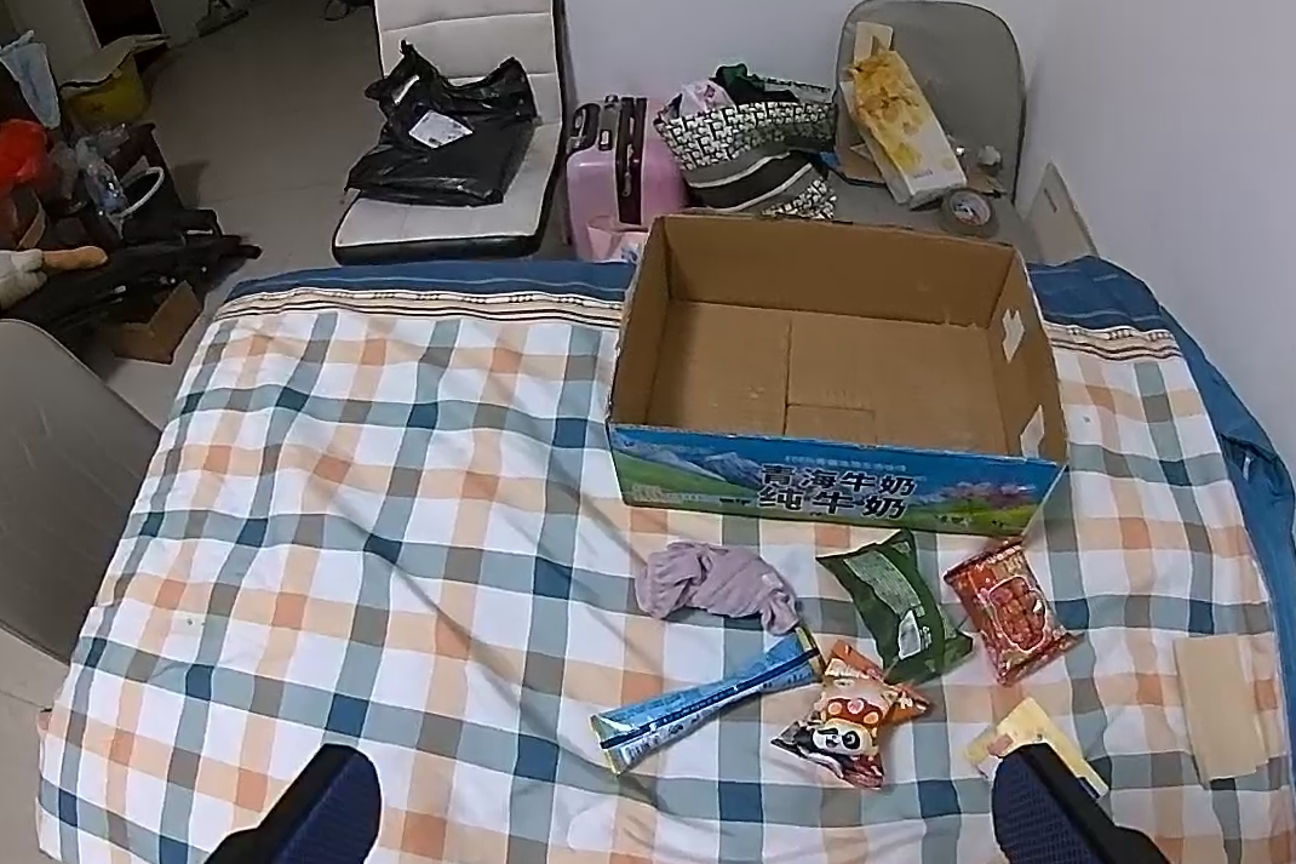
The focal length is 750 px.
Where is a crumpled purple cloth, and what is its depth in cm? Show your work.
Location: (714, 579)
Endpoints: (636, 574), (795, 595)
Span in the image = √((795 − 636)² + (595 − 574)²) = 160 px
Real span ≈ 11.7 cm
Distance from the camera = focal length × real span ÷ span in the image = 750 × 11.7 ÷ 160 = 54.8 cm
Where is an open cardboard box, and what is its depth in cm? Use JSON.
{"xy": [829, 366], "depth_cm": 66.4}
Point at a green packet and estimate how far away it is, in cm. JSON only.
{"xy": [894, 606], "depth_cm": 51.5}
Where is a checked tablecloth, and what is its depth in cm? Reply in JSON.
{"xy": [389, 554], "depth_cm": 56.6}
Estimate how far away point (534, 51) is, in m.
1.275
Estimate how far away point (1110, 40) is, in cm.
87.2
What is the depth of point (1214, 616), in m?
0.532
